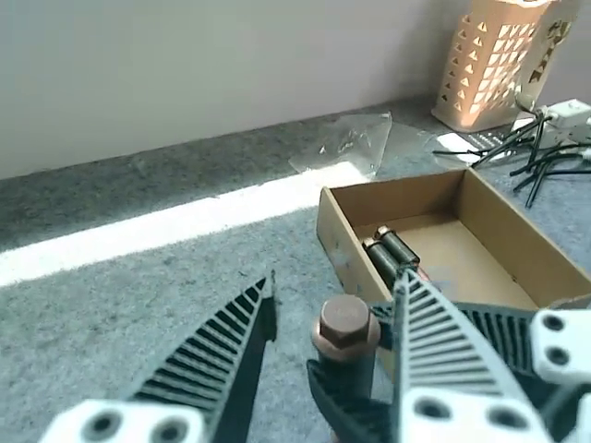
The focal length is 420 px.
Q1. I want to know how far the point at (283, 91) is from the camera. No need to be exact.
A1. Around 53 centimetres

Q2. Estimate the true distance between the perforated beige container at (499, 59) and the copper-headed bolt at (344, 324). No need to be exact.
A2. Around 54 centimetres

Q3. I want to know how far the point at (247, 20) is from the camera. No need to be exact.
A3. Around 46 centimetres

